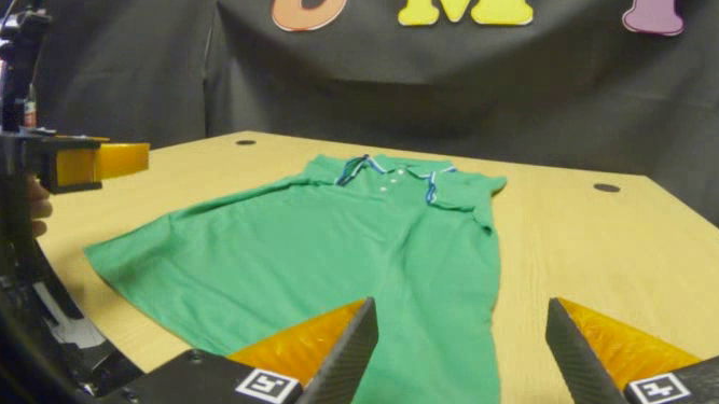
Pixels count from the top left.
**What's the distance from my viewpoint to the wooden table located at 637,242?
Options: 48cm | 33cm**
33cm

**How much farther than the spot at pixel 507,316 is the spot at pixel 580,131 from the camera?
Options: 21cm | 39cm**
39cm

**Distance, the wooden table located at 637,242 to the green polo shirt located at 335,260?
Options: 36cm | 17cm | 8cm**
36cm

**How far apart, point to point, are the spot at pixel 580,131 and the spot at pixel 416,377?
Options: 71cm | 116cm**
71cm

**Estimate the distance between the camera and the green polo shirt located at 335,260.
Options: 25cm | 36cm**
36cm

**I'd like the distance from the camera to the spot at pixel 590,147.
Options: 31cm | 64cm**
64cm

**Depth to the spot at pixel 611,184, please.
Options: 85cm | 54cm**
54cm

